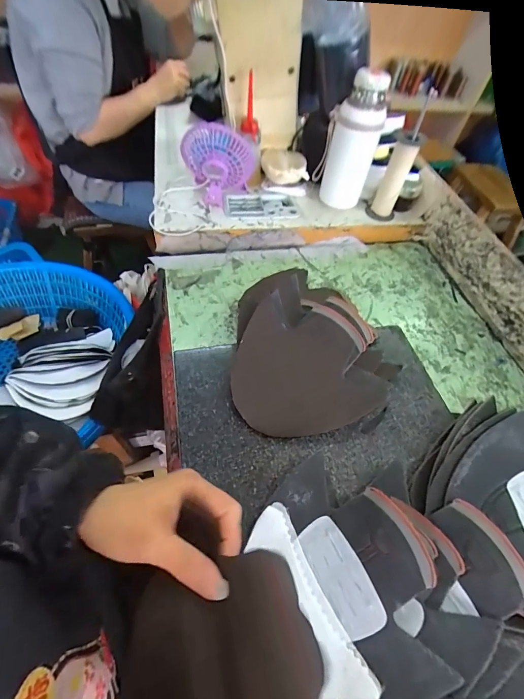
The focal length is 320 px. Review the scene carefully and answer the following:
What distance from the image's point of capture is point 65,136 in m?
0.801

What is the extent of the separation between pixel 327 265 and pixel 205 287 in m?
0.231

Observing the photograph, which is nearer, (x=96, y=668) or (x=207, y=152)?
(x=96, y=668)

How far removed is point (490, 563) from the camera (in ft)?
0.911

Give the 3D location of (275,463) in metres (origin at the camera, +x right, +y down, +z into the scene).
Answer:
(0.015, 0.126, 0.358)

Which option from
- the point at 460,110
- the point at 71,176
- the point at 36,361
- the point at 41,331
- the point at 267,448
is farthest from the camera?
the point at 460,110

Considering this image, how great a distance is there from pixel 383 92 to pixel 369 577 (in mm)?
679

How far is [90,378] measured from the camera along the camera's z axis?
597 millimetres

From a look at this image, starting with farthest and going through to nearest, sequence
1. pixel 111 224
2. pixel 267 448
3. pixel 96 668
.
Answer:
1. pixel 111 224
2. pixel 267 448
3. pixel 96 668

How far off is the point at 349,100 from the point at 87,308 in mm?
698

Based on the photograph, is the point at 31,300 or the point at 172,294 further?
the point at 31,300

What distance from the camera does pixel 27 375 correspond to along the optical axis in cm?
57.8

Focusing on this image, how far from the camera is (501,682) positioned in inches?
9.74

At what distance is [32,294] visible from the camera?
2.560 feet

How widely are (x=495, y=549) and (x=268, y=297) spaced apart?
34.7cm

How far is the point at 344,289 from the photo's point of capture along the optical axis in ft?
1.895

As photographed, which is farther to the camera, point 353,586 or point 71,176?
point 71,176

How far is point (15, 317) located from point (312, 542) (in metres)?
0.838

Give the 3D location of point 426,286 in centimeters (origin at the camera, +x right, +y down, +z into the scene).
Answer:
(30.3, -11.5, 59.7)

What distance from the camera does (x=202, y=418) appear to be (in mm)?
380

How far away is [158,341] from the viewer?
0.497 m

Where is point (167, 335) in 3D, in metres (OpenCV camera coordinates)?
(-0.143, -0.022, 0.490)

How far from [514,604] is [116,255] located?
4.839 feet
